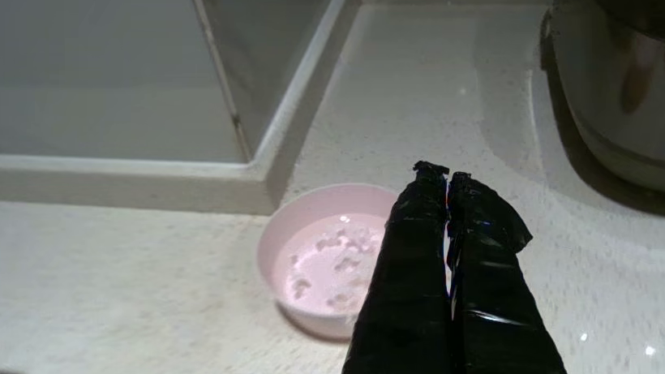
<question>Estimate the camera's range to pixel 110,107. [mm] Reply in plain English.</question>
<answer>411 millimetres or so.</answer>
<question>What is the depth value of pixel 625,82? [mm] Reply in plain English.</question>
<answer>Close to 334 millimetres.</answer>
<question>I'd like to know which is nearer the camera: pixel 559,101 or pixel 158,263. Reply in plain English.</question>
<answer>That would be pixel 158,263.</answer>
